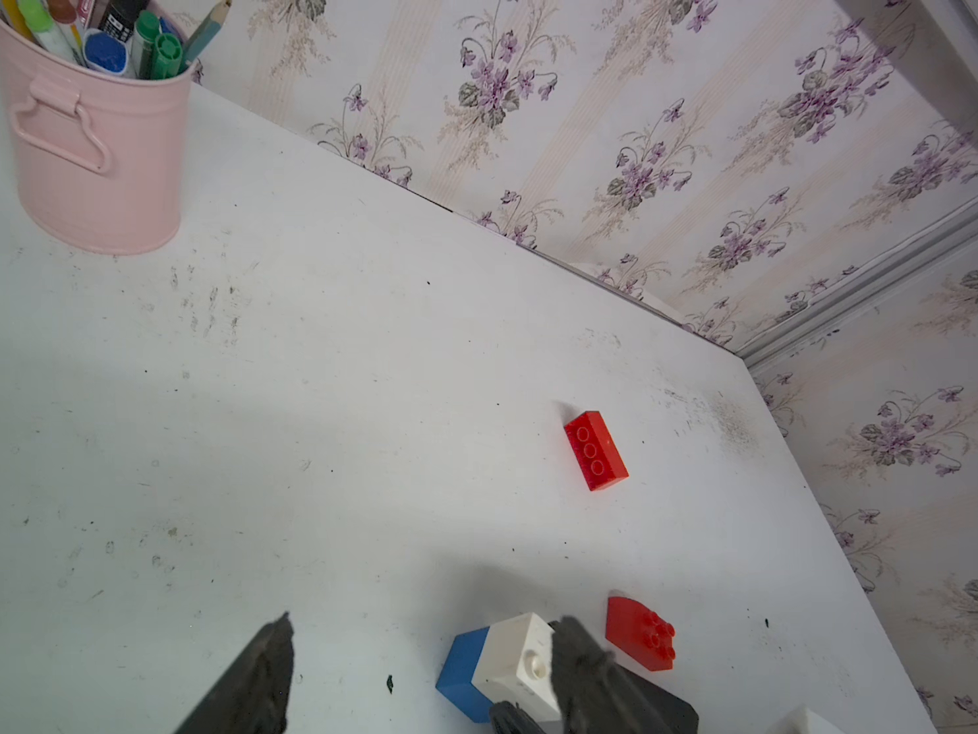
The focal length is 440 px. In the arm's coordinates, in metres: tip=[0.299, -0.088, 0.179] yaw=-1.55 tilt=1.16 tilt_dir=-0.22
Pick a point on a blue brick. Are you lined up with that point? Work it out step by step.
Blue brick: pixel (460, 674)
Where the gripper would land, going straight down: (257, 697)
Error right in the picture ≈ 0.104 m
Error up in the picture ≈ 0.012 m
Picture right, in the arm's axes = (cos(yaw), sin(yaw)) = (cos(-1.55), sin(-1.55)) = (0.021, -1.000)
Picture up, in the arm's axes = (-sin(yaw), cos(yaw)) = (1.000, 0.021)
Move = error right × picture right + error up × picture up = 0.104 × (0.021, -1.000) + 0.012 × (1.000, 0.021) = (0.014, -0.104) m
New position = tip + move = (0.299, -0.088) + (0.014, -0.104) = (0.313, -0.192) m
Distance to move = √(0.014² + (-0.104)²) = 0.105 m
Lined up (within 0.02 m)? 0.105 ≥ 0.02, so no
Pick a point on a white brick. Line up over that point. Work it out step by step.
White brick: pixel (517, 657)
Where the gripper would land, going straight down: (257, 697)
Error right in the picture ≈ 0.106 m
Error up in the picture ≈ 0.014 m
Picture right, in the arm's axes = (cos(yaw), sin(yaw)) = (cos(-1.55), sin(-1.55)) = (0.021, -1.000)
Picture up, in the arm's axes = (-sin(yaw), cos(yaw)) = (1.000, 0.021)
Move = error right × picture right + error up × picture up = 0.106 × (0.021, -1.000) + 0.014 × (1.000, 0.021) = (0.016, -0.106) m
New position = tip + move = (0.299, -0.088) + (0.016, -0.106) = (0.315, -0.194) m
Distance to move = √(0.016² + (-0.106)²) = 0.107 m
Already lined up (within 0.02 m)? 0.107 ≥ 0.02, so no
